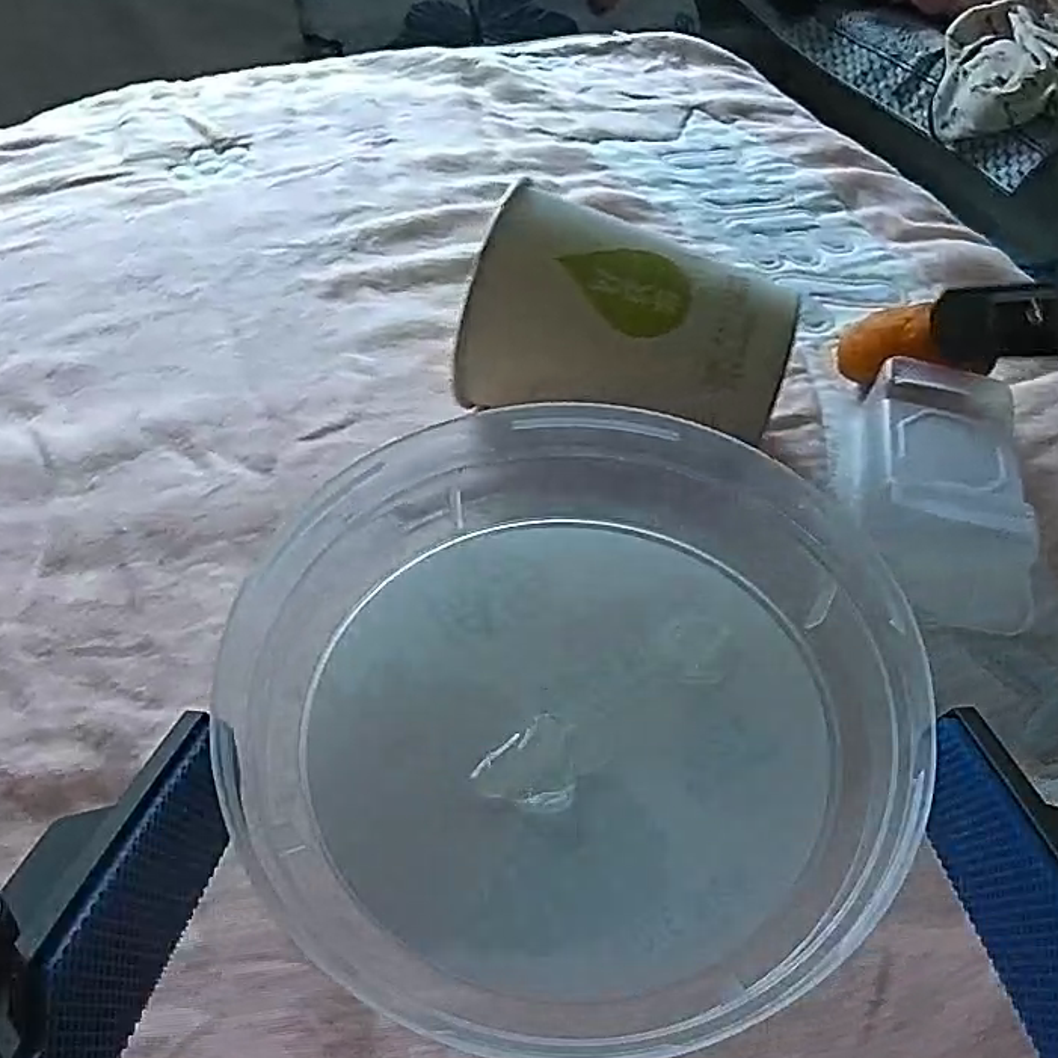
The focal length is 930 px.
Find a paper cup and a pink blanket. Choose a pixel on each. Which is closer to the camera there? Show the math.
Paper cup: at (578, 304), depth ≈ 23.2 cm
Pink blanket: at (109, 331), depth ≈ 30.6 cm
Comparison: 23.2 < 30.6
Closer to the camera: paper cup
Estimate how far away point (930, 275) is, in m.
0.36
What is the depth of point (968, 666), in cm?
22.1
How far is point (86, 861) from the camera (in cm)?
7.7
